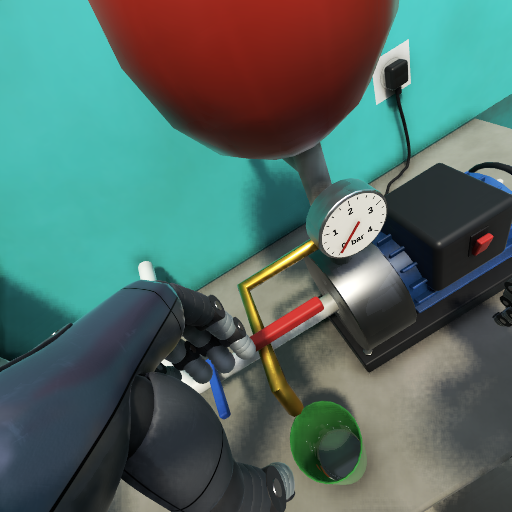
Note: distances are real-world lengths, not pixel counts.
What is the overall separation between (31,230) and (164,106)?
1.405 feet

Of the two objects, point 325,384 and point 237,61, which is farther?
point 325,384

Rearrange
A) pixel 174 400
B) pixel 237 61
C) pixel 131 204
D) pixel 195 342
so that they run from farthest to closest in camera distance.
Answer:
pixel 131 204, pixel 195 342, pixel 237 61, pixel 174 400

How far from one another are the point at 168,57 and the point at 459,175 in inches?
13.44

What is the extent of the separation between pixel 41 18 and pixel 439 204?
0.51 meters

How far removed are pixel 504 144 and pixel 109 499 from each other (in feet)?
2.66

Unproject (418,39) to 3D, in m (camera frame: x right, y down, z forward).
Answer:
(0.288, -0.384, 0.549)

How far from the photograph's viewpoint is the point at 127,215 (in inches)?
21.42

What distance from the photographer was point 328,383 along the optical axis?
0.46 m

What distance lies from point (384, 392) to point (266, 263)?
336 millimetres

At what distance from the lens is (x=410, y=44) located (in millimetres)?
549

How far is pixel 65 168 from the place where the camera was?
1.530 feet

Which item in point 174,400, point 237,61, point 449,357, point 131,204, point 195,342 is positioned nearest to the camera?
point 174,400

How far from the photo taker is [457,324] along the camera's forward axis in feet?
1.46

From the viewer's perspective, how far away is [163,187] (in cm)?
53.8

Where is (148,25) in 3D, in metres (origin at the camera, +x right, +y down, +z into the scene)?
(-0.053, -0.114, 0.153)

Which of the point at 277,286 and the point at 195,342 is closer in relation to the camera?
the point at 195,342

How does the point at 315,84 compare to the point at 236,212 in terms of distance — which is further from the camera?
the point at 236,212

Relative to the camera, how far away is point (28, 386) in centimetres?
6.7

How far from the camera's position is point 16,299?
22.09 inches

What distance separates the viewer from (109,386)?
78 mm

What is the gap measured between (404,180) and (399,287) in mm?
399

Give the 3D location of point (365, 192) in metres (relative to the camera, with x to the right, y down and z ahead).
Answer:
(0.091, -0.053, 0.256)
